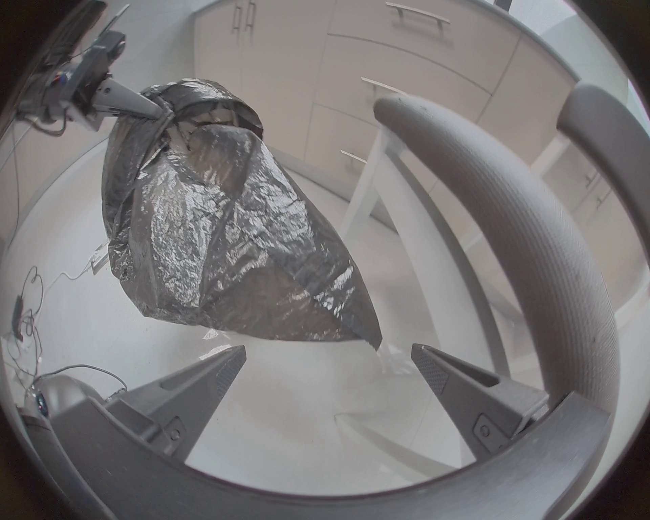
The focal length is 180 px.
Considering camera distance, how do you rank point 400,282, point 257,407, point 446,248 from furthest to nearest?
point 400,282, point 257,407, point 446,248

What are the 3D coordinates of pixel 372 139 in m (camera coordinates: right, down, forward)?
(0.140, -0.357, 0.446)

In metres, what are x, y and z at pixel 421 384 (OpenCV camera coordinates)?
(0.268, 0.342, 0.386)

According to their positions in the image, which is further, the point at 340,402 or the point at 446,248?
the point at 340,402

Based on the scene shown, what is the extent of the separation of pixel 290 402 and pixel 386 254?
53.4cm

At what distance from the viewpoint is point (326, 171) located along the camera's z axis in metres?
0.611

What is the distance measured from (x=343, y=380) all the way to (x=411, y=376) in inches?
7.69

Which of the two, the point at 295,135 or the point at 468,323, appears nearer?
the point at 468,323

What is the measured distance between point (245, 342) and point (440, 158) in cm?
46.2

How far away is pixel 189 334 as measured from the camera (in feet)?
1.132

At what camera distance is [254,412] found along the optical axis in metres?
0.294

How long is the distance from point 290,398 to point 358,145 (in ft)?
2.326

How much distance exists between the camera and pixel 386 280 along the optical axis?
547 mm

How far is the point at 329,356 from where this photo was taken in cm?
39.6

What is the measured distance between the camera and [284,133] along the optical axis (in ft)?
1.888

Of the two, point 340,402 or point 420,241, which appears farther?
point 340,402

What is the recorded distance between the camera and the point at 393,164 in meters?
0.154

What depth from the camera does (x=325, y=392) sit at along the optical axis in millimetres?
349

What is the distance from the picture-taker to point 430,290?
0.117 metres

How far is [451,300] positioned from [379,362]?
395 mm

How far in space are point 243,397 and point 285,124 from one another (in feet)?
2.763

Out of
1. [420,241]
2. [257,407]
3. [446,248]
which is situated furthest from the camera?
[257,407]

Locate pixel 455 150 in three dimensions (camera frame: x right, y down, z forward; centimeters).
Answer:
(6.7, -5.6, 6.8)
